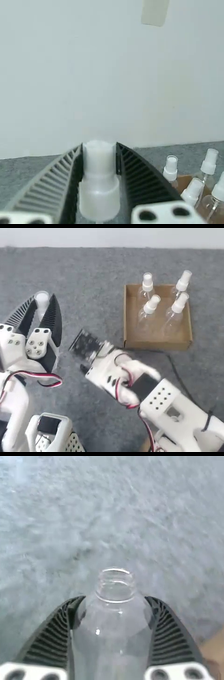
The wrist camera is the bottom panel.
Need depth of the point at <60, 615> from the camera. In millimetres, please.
111 mm or so.
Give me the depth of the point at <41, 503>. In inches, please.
The depth is 10.1 in.
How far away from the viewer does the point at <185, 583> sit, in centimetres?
Roughly 24.8 cm from the viewpoint.
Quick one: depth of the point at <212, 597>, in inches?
Its depth is about 9.7 in.
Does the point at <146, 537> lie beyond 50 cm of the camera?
No.
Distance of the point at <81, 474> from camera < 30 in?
Yes.
